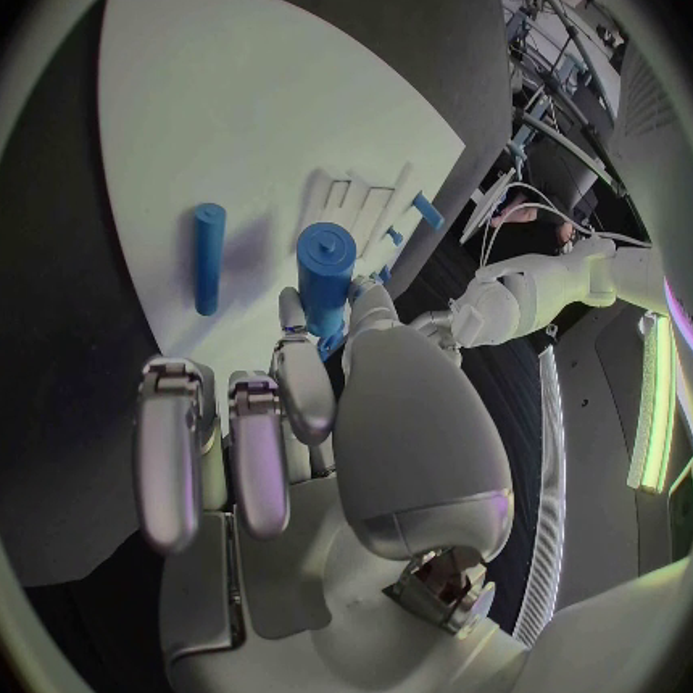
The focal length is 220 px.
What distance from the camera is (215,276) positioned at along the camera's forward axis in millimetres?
95

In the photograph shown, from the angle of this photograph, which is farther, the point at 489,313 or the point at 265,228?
the point at 489,313

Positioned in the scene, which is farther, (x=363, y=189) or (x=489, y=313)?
(x=489, y=313)

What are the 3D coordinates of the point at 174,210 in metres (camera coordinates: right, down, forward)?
(-0.075, -0.048, 0.070)

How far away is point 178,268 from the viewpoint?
90 mm

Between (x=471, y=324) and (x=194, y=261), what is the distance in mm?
350

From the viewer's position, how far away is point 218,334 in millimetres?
148

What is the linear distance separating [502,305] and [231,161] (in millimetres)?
358

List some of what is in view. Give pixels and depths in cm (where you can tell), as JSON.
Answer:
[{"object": "upright blue cylinder", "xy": [324, 274]}, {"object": "slimmer blue peg", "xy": [205, 255], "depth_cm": 8.3}]

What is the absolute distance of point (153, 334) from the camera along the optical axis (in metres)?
0.098

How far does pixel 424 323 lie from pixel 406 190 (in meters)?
0.211

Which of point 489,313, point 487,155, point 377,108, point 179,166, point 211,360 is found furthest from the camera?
point 487,155

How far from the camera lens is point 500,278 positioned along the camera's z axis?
0.303m

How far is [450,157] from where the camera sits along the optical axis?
0.760 feet

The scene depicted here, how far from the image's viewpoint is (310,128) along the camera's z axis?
0.302 ft

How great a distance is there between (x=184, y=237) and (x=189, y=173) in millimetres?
26

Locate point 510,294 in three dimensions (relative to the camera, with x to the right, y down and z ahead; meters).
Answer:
(0.255, -0.066, 0.281)

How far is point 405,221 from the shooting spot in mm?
270
